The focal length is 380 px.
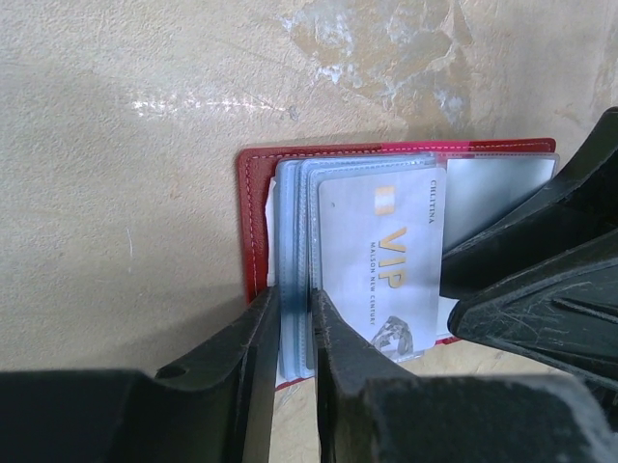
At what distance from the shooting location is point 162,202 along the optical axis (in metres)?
0.124

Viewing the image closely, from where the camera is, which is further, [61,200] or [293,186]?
[293,186]

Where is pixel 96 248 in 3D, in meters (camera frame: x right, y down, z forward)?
(-0.069, 0.004, 0.117)

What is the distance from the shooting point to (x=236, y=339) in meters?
0.093

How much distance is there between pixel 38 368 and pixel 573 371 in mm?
182

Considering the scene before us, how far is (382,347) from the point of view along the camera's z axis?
0.167 meters

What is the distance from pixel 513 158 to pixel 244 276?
12.9cm

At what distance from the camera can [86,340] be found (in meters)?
0.122

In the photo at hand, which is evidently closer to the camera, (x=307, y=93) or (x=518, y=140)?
(x=307, y=93)

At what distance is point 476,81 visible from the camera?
0.186 metres

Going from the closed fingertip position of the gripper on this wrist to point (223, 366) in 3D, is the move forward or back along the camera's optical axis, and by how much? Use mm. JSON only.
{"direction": "back", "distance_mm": 72}

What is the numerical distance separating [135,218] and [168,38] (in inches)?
2.23

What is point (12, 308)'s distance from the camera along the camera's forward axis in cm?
10.9

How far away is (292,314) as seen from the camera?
151 mm

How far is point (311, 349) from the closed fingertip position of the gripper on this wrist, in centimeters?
2.6

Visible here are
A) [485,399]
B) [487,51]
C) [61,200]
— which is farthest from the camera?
[487,51]

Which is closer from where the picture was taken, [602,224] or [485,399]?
[485,399]

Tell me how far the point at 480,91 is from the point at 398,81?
5.6 cm

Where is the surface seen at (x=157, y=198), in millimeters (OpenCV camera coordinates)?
(-52, -12, 123)

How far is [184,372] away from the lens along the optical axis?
70 mm

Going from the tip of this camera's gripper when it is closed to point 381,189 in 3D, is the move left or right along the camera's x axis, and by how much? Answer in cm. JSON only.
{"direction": "right", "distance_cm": 3.4}

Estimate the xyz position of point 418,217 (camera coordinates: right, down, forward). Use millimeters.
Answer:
(42, -7, 154)

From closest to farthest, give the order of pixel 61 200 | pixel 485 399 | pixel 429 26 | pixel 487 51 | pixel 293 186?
1. pixel 485 399
2. pixel 61 200
3. pixel 293 186
4. pixel 429 26
5. pixel 487 51

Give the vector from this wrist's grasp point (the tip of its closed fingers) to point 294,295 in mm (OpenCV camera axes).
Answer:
(0, 0, 1)

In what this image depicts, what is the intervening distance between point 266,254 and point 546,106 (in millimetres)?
193

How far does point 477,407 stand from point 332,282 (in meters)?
0.119

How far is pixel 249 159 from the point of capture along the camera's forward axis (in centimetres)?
13.4
